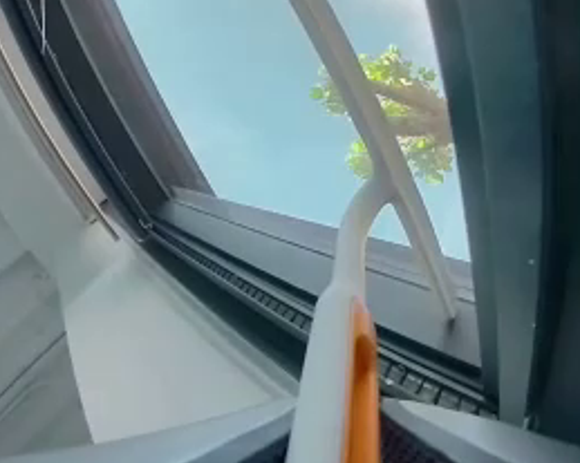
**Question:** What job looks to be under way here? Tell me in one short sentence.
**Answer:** A window is being wiped with a squeegee-like tool.

**Question:** Tell me: the handle seen at (339, 343) or the surface at (471, 376), which is nearer the camera?
**Answer:** the handle seen at (339, 343)

**Question:** Tell me how far it is between the handle seen at (339, 343) and the surface at (576, 191).
**Answer:** 0.08 m

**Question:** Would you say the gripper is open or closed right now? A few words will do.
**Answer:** Closed around something, it seems

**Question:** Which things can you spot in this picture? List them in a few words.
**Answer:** window, dark frame, white and orange tool, tree, sky, white sill

